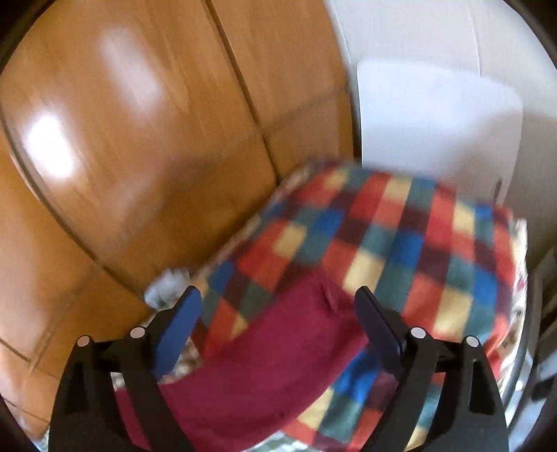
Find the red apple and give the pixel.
I can't find the red apple in this picture.
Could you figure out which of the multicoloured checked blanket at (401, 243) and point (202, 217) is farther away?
It's point (202, 217).
